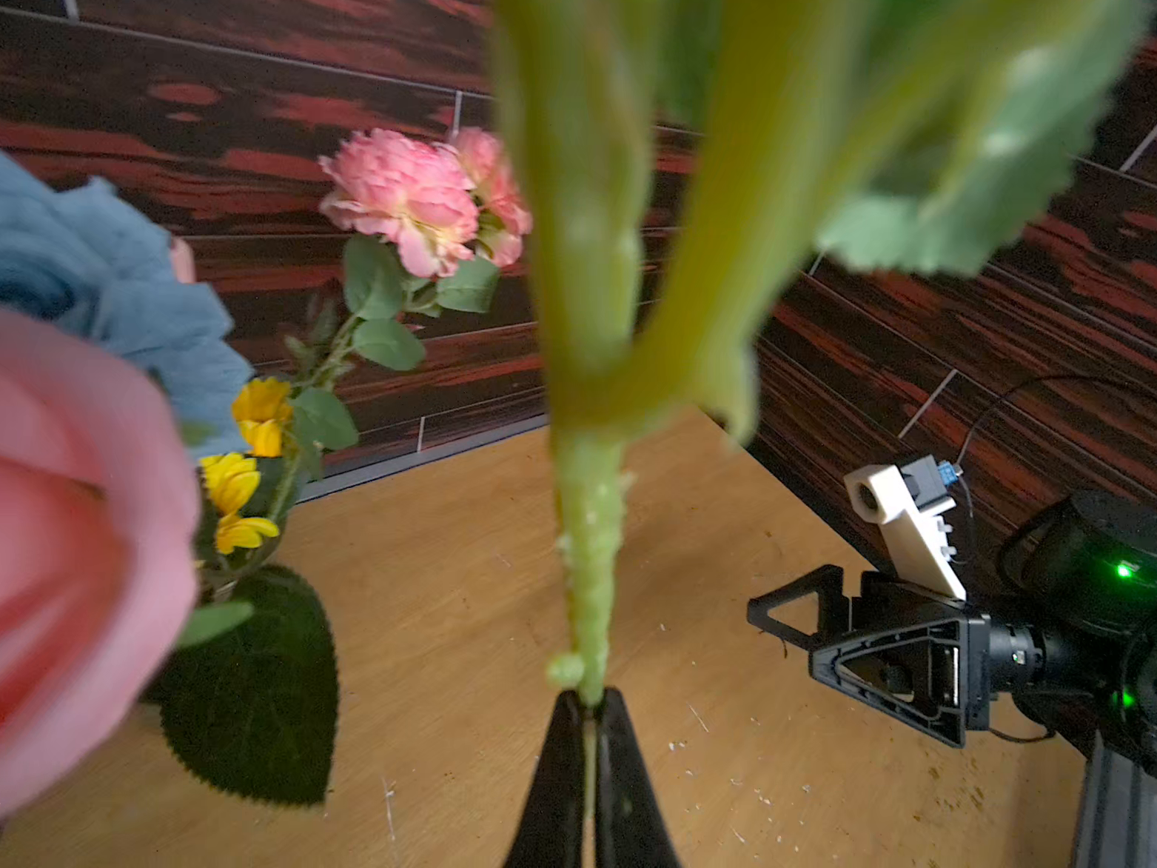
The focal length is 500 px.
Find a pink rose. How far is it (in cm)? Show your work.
Position in the image: (401, 196)
Opposite edges: (378, 234), (436, 146)
Apparent size = √((436 − 378)² + (234 − 146)²) = 105 px
Real size ≈ 5.4 cm
Distance from the camera = focal length × real size / apparent size = 500 × 5.4 / 105 = 25.7 cm
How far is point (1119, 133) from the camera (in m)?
0.484
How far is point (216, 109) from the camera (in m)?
0.324
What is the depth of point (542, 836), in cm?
6.2
